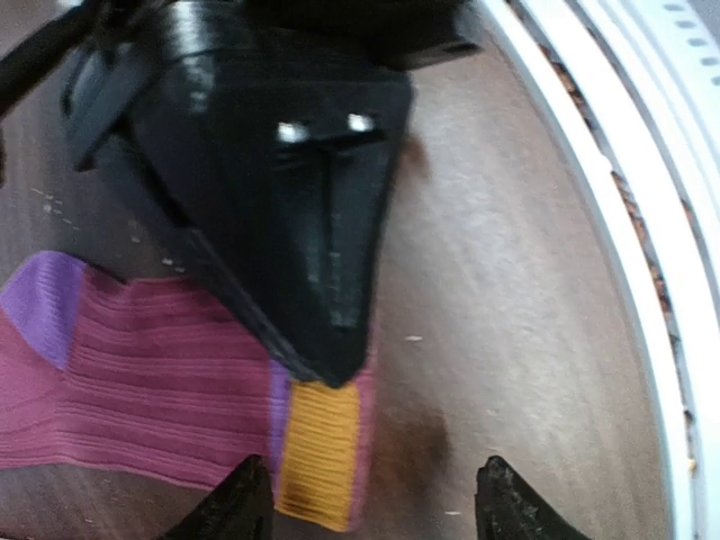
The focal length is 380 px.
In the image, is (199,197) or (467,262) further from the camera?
(467,262)

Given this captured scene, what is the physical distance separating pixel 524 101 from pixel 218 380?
0.473ft

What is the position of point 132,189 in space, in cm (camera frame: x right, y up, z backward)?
(-4.7, 1.8, -6.3)

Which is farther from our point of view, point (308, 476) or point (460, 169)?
point (460, 169)

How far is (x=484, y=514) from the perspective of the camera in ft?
0.266

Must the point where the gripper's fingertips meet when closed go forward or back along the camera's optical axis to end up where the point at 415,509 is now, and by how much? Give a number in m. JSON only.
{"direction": "forward", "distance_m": 0.021}

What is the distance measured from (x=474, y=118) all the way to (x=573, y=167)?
0.039 meters

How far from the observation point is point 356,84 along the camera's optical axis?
0.069m

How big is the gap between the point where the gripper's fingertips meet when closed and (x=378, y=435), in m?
0.023

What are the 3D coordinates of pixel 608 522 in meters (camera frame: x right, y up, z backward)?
(0.095, -0.096, -0.109)

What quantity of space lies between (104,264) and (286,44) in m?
0.121

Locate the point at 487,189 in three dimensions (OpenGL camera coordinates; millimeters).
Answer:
(39, 30, -118)

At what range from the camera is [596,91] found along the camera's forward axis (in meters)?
0.117

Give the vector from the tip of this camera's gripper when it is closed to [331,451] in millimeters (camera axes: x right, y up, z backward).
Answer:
(-12, 5, -7)

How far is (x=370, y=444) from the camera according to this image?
4.54 inches

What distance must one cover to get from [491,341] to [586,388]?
41mm

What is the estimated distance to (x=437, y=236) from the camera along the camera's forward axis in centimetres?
11.9

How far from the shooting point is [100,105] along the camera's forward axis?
5.4 cm

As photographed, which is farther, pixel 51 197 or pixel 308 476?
pixel 51 197

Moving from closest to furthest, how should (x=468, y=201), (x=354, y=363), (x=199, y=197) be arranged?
1. (x=199, y=197)
2. (x=354, y=363)
3. (x=468, y=201)

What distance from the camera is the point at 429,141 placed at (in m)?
0.120

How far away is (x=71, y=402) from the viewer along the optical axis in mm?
116

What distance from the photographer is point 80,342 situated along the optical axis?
11.7 centimetres

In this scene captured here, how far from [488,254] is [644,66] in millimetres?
115

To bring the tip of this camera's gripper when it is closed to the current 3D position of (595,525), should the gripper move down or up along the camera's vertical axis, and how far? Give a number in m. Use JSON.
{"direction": "down", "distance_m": 0.043}

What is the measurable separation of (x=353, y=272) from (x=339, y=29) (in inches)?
2.21

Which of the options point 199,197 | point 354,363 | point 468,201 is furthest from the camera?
point 468,201
